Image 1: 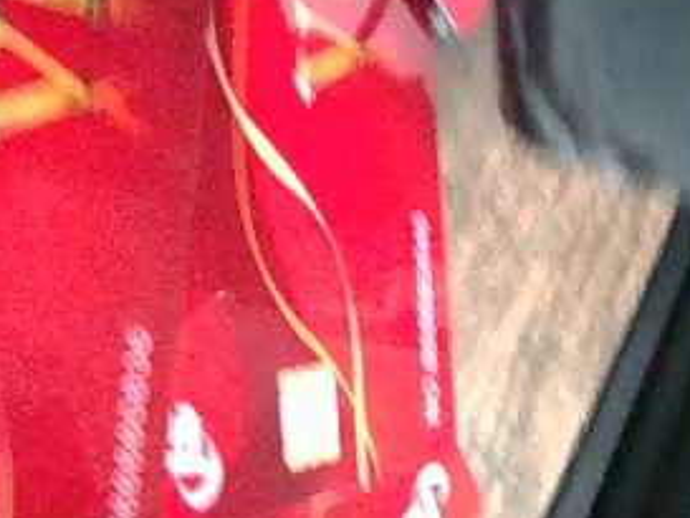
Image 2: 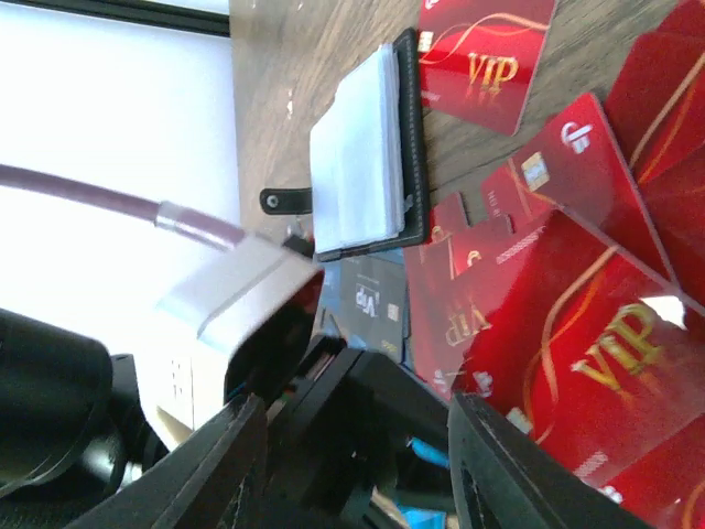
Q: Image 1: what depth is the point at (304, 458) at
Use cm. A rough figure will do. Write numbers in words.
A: Twelve centimetres.
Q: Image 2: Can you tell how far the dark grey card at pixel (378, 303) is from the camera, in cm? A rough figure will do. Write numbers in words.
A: Twenty-six centimetres.
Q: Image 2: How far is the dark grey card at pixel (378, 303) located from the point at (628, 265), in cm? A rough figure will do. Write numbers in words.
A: Sixteen centimetres.
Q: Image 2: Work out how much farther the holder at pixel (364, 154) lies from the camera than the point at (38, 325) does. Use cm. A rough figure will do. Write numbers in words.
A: Eight centimetres.
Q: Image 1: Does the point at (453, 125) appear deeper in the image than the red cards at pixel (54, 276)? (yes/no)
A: Yes.
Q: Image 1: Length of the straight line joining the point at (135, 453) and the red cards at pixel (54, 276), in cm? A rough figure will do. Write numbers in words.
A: Two centimetres.
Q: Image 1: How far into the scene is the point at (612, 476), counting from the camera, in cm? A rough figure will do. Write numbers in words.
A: Nineteen centimetres.
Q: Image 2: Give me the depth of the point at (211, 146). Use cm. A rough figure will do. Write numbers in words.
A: Eighty centimetres.
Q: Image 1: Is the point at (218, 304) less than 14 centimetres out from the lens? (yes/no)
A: Yes.
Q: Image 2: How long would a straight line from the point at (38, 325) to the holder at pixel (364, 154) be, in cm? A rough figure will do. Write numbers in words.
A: Seventeen centimetres.
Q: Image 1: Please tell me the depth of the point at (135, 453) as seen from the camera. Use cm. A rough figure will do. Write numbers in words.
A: Ten centimetres.
